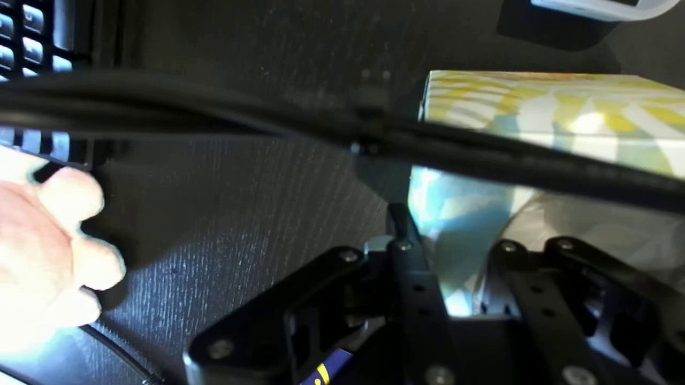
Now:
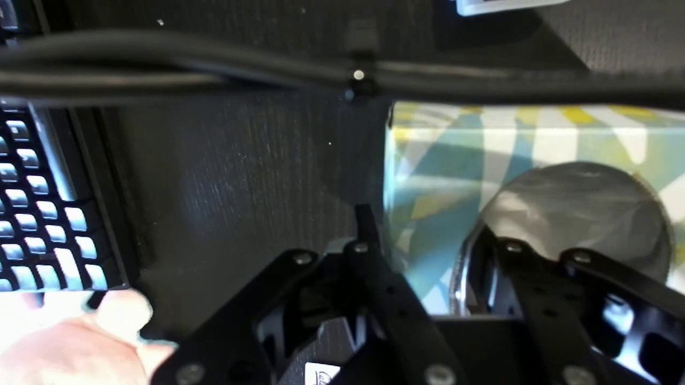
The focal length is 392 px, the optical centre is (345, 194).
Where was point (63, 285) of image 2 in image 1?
[17, 142]
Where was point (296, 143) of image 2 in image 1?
[325, 77]
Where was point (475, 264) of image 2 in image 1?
moved
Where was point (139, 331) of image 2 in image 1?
[81, 222]
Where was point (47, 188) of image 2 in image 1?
[41, 26]
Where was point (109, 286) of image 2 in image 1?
[69, 160]
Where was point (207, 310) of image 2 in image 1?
[164, 224]
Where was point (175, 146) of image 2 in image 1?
[197, 36]
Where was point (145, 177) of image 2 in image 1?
[151, 59]
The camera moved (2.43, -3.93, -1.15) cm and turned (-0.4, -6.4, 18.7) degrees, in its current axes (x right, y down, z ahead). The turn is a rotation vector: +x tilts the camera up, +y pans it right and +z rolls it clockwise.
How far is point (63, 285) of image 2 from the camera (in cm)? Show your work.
Same point in image 1: (17, 142)
Lens distortion: small
With the camera's turn undone = (17, 142) rotated by (0.4, 6.4, -18.7) degrees = (85, 236)
Parallax in y = 236 - 285 = -49 px
Pixels from centre = 236 - 194 = 42 px
Depth = (focal length * move down - pixels from centre * move ahead) / parallax = (392 * (-3.93) - 42 * (-1.15)) / (-49) = (-1540.56 - (-48.3)) / (-49) = -1492.26 / (-49) = 30.5 cm
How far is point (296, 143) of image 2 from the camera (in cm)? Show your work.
Same point in image 1: (325, 77)
Lens distortion: small
With the camera's turn undone = (325, 77) rotated by (0.4, 6.4, -18.7) degrees = (331, 80)
Parallax in y = 80 - 143 = -63 px
Pixels from centre = 80 - 194 = -114 px
Depth = (focal length * move down - pixels from centre * move ahead) / parallax = (392 * (-3.93) - (-114) * (-1.15)) / (-63) = (-1540.56 - 131.1) / (-63) = -1671.66 / (-63) = 26.5 cm
